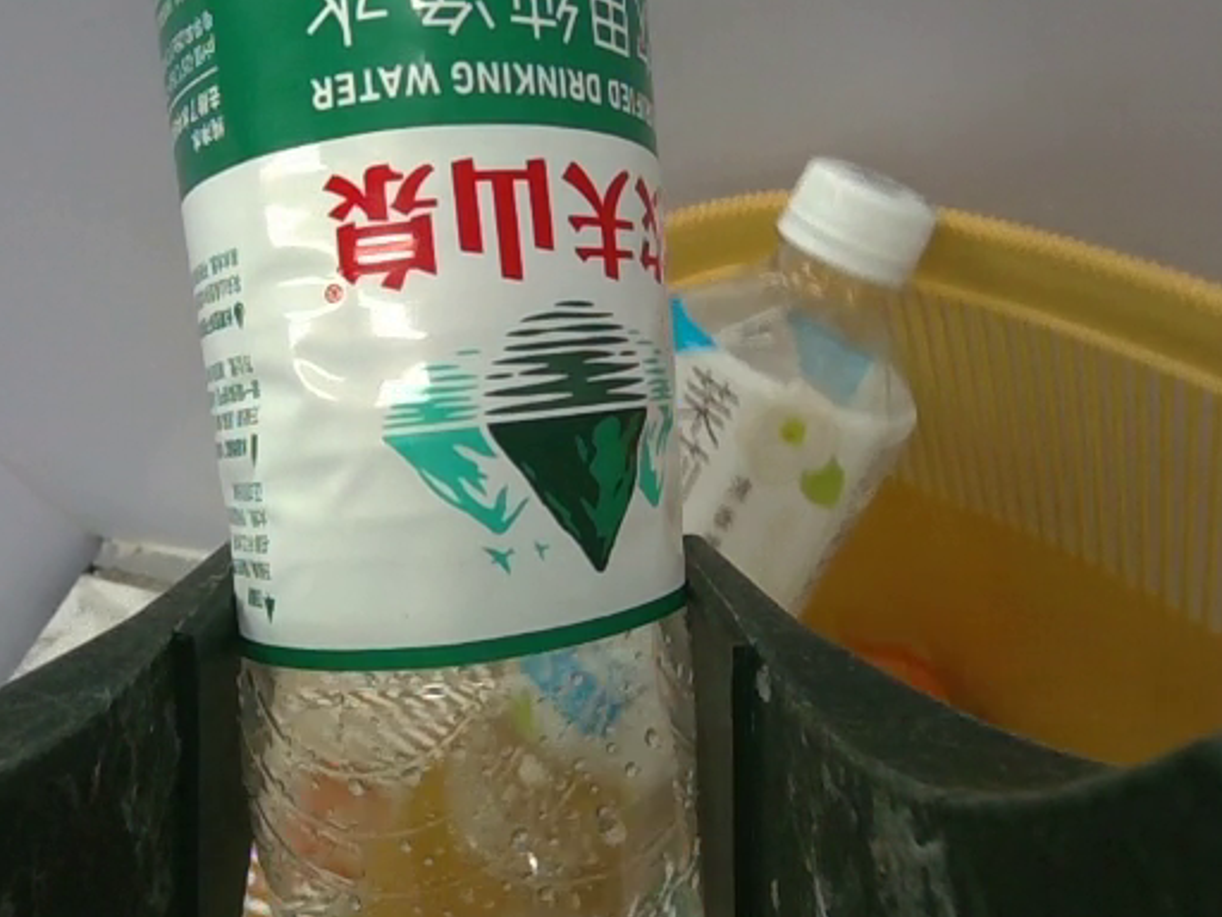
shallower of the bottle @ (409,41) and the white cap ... bottle
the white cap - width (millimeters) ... 21
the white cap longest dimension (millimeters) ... 30
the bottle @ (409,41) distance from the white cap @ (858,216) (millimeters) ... 147
